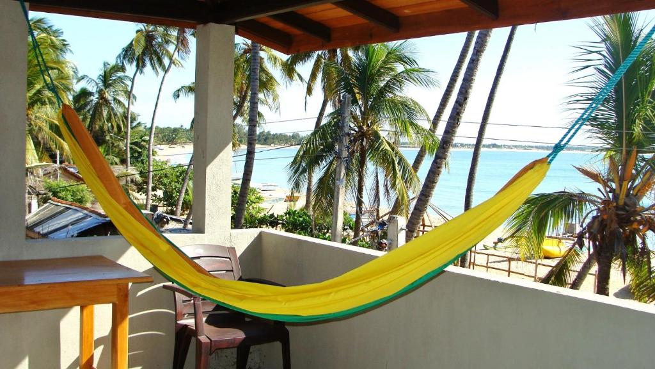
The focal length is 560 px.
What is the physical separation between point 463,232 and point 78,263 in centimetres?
173

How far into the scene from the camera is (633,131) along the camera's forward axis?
5.60 metres

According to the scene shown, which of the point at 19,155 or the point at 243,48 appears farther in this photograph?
the point at 243,48

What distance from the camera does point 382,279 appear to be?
188 centimetres

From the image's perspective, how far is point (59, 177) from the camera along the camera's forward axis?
75.0 ft

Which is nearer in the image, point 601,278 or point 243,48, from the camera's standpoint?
point 601,278

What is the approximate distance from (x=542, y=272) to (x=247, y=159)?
13262 mm

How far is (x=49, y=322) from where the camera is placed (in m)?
2.68

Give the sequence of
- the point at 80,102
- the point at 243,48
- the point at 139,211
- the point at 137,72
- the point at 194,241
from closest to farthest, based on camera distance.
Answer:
1. the point at 139,211
2. the point at 194,241
3. the point at 243,48
4. the point at 137,72
5. the point at 80,102

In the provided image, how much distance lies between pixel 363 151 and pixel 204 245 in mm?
8608

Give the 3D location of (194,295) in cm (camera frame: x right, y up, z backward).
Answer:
(-59, -49, -245)

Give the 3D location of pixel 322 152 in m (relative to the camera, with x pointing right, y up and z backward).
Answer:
(-0.12, 0.67, -11.77)

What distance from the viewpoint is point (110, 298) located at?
216 centimetres

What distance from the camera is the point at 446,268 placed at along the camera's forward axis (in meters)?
2.27

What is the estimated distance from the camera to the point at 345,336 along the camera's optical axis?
9.16 ft

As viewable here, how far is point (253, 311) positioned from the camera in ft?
6.54

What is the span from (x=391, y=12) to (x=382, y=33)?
0.57ft

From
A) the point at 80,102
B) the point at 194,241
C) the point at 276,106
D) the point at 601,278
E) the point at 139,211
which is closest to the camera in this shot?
the point at 139,211

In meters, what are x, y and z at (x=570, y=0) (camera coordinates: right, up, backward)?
(1.08, 0.81, -2.47)

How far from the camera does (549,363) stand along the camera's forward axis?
1895mm

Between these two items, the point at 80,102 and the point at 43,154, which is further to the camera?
the point at 80,102

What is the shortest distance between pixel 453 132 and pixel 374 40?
14.4ft

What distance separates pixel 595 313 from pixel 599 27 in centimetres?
480
